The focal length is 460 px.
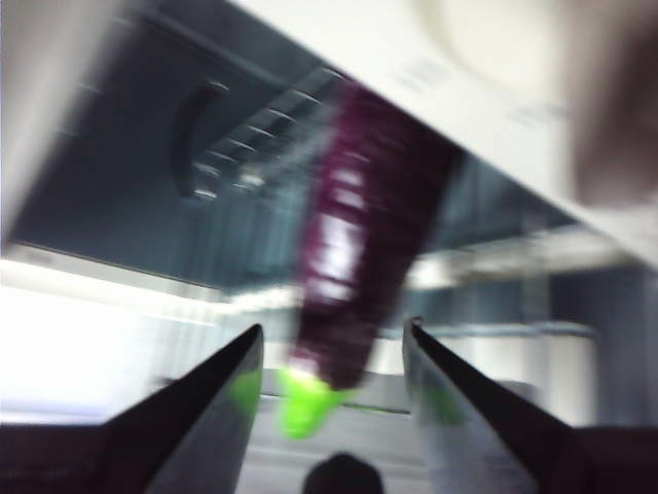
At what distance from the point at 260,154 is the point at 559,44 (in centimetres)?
31.3

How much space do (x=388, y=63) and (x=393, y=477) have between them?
8.24 inches

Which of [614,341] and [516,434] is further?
[614,341]

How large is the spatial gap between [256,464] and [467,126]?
0.295 m

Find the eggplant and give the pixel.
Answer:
(339, 319)

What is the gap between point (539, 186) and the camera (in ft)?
0.326

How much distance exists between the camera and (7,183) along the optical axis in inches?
7.70

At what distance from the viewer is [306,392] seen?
0.457 feet

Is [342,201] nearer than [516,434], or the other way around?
[516,434]

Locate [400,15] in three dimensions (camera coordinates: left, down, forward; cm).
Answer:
(-0.9, -3.2, 6.4)

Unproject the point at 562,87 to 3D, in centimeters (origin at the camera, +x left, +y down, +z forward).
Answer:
(-3.6, -2.5, 7.4)

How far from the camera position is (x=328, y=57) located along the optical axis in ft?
0.237

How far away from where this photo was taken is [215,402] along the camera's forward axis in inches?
3.50

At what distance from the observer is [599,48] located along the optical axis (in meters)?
0.068

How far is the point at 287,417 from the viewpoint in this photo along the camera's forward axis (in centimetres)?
14.6

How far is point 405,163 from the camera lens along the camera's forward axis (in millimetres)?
138

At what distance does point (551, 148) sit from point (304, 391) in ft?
0.313
